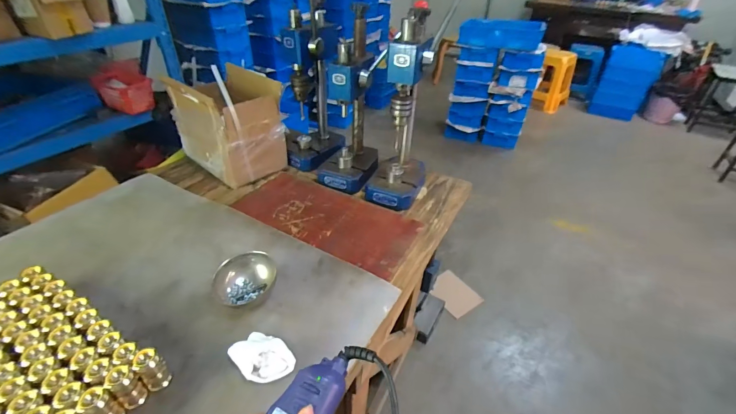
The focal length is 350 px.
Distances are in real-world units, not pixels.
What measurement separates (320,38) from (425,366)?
1.037m

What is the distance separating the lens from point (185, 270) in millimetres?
661

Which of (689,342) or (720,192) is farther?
(720,192)

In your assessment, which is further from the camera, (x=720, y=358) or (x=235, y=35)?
(x=235, y=35)

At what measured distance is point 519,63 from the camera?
2014 millimetres

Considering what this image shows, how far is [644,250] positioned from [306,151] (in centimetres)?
166.4

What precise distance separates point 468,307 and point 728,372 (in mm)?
872

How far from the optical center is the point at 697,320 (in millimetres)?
1332

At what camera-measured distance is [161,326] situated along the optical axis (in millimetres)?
578

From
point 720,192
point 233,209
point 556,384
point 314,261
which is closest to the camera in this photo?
point 314,261

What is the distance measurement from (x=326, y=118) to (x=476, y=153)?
4.970 ft

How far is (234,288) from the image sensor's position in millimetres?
606

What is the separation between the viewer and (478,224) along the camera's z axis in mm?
1687

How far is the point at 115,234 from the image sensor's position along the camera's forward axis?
629mm

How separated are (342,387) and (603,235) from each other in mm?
1858

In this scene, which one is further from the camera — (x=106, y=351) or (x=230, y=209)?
(x=230, y=209)

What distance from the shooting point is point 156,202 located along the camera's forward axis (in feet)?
2.475

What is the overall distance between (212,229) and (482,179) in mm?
1502

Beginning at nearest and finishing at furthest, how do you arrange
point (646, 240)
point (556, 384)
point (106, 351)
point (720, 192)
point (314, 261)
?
point (106, 351) → point (314, 261) → point (556, 384) → point (646, 240) → point (720, 192)

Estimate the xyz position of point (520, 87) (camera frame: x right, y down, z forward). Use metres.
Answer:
(0.891, -0.696, 2.026)

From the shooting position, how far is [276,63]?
2150 millimetres

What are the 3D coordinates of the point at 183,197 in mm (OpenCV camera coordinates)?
(-431, -23, 810)

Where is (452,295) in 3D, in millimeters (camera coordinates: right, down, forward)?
(318, 332, 1301)
